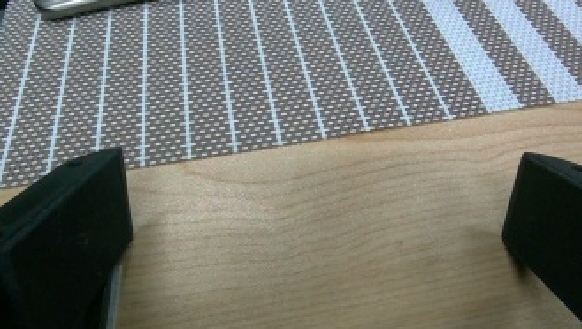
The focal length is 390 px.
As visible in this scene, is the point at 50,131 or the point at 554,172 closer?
the point at 554,172

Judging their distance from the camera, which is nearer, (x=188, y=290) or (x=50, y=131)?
(x=188, y=290)

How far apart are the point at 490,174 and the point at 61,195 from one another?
0.336ft

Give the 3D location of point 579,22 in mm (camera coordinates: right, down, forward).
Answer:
(104, -51, 138)

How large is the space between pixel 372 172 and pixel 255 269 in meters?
0.041

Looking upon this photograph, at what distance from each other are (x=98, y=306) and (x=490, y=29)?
0.480 ft

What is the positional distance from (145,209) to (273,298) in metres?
0.040

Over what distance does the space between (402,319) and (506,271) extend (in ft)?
0.094

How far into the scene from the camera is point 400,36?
0.133 meters

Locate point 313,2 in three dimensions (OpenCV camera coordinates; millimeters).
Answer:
(8, -60, 141)

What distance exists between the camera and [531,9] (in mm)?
141

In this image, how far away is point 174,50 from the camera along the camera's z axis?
0.420ft

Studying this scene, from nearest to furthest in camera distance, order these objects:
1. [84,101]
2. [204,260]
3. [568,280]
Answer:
[568,280], [204,260], [84,101]

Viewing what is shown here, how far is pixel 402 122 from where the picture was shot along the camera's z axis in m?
0.114

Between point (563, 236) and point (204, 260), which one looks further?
point (204, 260)

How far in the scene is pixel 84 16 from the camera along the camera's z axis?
13.5 cm

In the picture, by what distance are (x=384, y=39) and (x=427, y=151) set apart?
46mm

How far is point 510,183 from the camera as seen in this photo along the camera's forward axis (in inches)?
4.14

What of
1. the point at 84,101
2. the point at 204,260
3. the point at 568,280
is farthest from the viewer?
the point at 84,101

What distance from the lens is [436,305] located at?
89 millimetres

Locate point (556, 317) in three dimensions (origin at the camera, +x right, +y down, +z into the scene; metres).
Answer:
(0.059, 0.034, 0.088)

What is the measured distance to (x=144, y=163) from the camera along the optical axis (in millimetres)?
106

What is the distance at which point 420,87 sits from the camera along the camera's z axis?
4.78 inches
